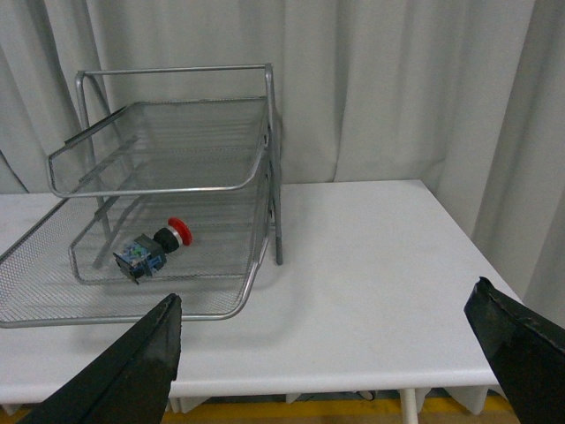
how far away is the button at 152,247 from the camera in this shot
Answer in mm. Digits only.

371

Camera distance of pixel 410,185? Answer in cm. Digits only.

74.2

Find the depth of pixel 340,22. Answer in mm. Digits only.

586

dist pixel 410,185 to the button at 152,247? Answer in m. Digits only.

0.559

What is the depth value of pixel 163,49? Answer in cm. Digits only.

60.8

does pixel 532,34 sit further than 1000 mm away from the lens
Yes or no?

no

